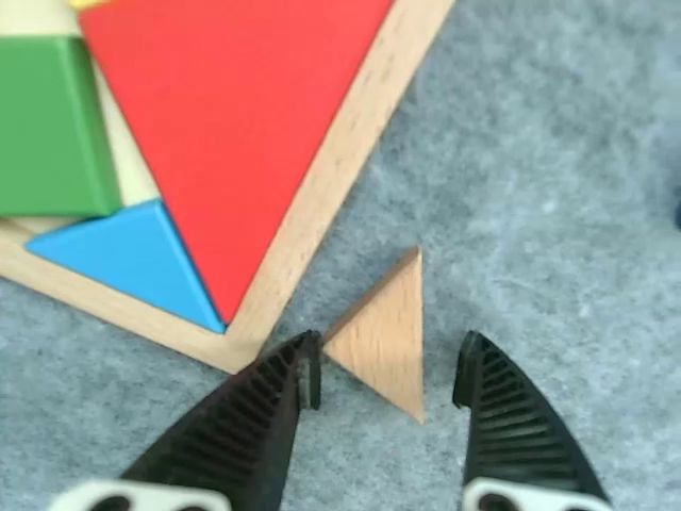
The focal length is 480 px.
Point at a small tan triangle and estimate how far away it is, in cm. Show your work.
Position in the image: (375, 341)
Opposite edges: (325, 336), (421, 335)
Span in the image = √((421 - 325)² + (336 - 335)²) = 96 px
Physical span ≈ 2.3 cm
Depth = focal length × physical span / span in the image = 480 × 2.3 / 96 = 11.5 cm
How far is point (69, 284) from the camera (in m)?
0.110
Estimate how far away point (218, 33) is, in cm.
8.8
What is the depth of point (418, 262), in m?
0.105
